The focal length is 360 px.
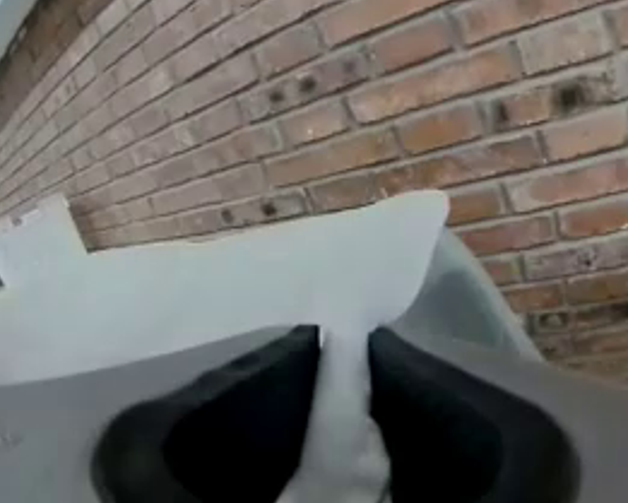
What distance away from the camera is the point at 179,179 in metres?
0.735

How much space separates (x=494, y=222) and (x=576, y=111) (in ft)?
0.624

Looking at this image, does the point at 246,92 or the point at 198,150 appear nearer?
the point at 246,92

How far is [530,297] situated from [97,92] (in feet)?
3.201

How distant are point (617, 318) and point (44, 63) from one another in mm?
1396

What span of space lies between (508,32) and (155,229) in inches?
33.40

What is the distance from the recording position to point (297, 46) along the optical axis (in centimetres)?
47.0

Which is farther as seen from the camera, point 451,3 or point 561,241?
point 561,241

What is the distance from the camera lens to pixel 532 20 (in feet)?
1.058

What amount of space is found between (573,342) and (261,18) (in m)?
0.729

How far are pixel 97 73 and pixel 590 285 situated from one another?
1046 mm

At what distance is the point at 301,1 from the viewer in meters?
0.427

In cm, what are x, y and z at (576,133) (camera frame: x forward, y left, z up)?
(37.4, -33.0, 13.0)

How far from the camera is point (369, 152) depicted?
0.514m

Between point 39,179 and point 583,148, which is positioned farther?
point 39,179

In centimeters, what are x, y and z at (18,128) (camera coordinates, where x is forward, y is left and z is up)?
(103.5, 105.0, 36.2)

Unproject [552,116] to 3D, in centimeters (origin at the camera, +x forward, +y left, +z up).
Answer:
(37.6, -29.8, 15.3)

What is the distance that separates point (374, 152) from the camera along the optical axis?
1.674 feet

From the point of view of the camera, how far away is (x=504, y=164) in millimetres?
437

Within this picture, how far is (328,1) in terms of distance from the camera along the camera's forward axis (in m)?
0.412

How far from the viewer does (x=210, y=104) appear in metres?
0.597

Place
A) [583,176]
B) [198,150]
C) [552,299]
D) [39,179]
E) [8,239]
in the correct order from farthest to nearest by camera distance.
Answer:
1. [39,179]
2. [8,239]
3. [198,150]
4. [552,299]
5. [583,176]

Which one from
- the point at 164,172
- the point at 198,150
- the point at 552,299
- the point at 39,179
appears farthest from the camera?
the point at 39,179
